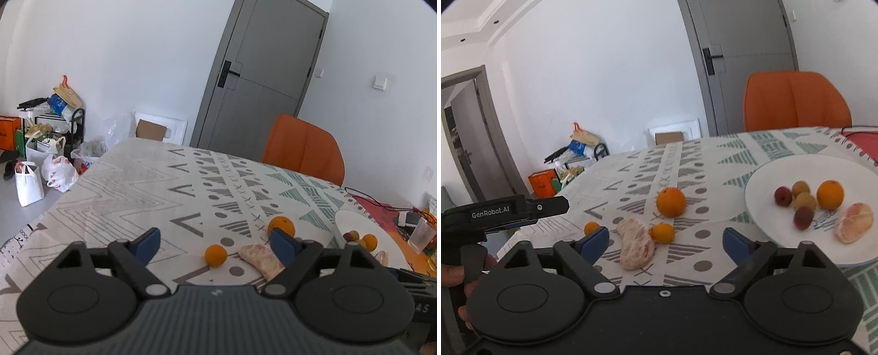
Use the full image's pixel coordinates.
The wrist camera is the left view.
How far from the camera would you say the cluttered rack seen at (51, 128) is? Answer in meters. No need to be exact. Approximately 1.27 m.
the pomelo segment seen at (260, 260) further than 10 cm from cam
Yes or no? Yes.
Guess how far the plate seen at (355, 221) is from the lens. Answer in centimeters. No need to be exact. Approximately 35 cm.
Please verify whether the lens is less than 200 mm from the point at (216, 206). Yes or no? No.
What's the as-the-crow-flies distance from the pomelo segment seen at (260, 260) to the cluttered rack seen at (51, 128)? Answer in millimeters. Approximately 1889 mm.
